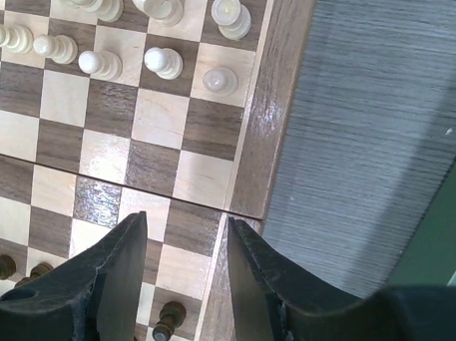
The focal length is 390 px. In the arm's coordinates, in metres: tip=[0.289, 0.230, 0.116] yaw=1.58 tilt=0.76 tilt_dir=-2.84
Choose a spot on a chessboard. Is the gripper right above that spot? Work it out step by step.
Chessboard: at (56, 151)
Going straight down, the gripper lands at: (222, 192)
Gap right in the picture ≈ -0.103 m
Gap up in the picture ≈ 0.020 m
Picture right, in the arm's axes = (cos(yaw), sin(yaw)) = (cos(1.58), sin(1.58)) = (-0.009, 1.000)
Picture up, in the arm's axes = (-sin(yaw), cos(yaw)) = (-1.000, -0.009)
Move = gap right * picture right + gap up * picture up = -0.103 * (-0.009, 1.000) + 0.020 * (-1.000, -0.009) = (-0.019, -0.103) m
Target = tip + move = (0.289, 0.230) + (-0.019, -0.103) = (0.270, 0.127) m
Distance to move = sqrt((-0.019)^2 + (-0.103)^2) = 0.105 m
Lined up (within 0.02 m)? 0.105 >= 0.02, so no
